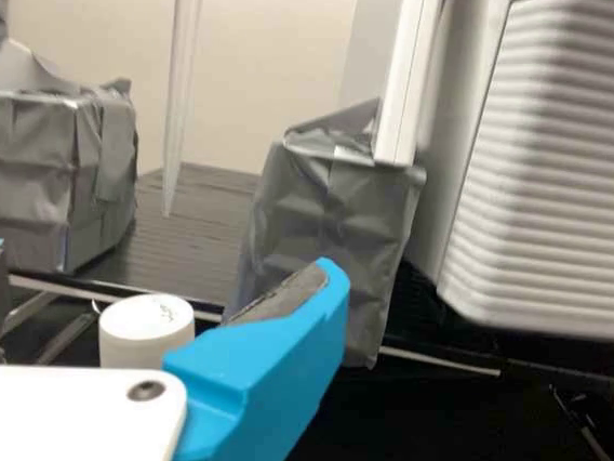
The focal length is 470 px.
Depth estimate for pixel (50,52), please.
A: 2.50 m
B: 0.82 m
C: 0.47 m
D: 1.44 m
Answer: B
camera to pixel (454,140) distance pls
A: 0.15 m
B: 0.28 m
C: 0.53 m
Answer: B
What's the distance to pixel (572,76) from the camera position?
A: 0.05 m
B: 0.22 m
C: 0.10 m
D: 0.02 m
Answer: B
